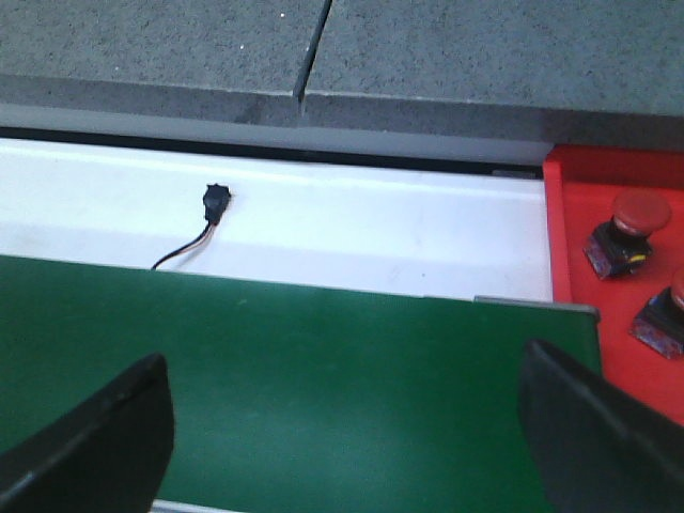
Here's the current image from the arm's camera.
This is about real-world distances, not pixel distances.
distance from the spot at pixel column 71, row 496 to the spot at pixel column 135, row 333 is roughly thirty centimetres
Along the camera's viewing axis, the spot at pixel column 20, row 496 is six centimetres out.
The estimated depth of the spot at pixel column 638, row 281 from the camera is forty-two centimetres.
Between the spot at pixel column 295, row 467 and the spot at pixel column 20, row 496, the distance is twenty-five centimetres.
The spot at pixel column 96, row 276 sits thirty-eight centimetres from the camera.
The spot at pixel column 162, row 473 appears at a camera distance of eleven centimetres.
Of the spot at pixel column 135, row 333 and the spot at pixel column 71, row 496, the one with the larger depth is the spot at pixel column 135, row 333.
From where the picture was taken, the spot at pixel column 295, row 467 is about thirty centimetres away.
